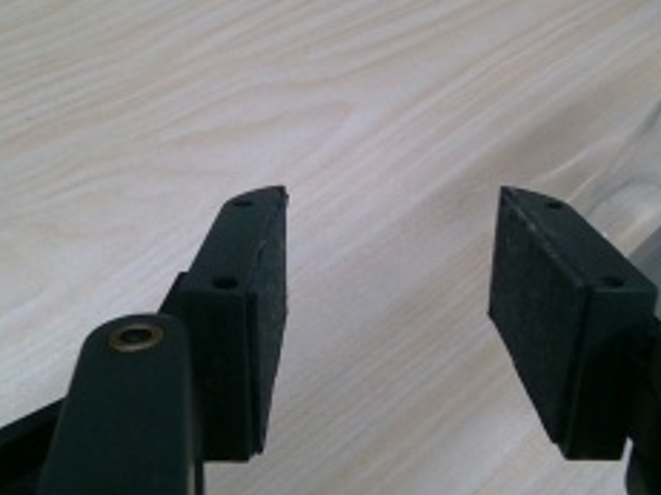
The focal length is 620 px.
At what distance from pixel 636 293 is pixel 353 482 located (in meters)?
0.12

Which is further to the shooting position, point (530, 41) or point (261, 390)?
point (530, 41)

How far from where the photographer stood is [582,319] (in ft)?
0.26

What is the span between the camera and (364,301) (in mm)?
201

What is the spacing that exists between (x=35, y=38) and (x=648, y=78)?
26.0 centimetres

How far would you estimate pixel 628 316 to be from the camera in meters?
0.08

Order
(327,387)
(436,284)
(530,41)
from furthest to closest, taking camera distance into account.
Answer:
1. (530,41)
2. (436,284)
3. (327,387)

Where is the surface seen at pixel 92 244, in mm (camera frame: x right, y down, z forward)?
(-75, -1, 199)

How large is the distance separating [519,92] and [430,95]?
0.04 m

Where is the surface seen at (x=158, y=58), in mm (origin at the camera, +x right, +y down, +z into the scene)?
(-67, -74, 243)

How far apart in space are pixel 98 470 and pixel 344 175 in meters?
0.18

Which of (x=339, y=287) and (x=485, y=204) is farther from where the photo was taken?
(x=485, y=204)

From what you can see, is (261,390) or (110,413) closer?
(110,413)

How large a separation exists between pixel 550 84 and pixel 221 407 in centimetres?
23.1

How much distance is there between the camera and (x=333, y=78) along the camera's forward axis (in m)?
0.25

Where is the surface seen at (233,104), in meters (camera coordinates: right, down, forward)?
(-0.037, -0.054, 0.236)

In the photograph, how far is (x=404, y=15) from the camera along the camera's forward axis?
27.6 centimetres

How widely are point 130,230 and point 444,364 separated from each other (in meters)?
0.11

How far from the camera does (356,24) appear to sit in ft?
0.88

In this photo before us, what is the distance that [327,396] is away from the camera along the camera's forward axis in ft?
0.60

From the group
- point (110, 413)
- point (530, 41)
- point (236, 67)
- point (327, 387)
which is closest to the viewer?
point (110, 413)

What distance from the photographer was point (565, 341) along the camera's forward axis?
0.273 ft

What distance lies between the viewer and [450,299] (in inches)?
8.10
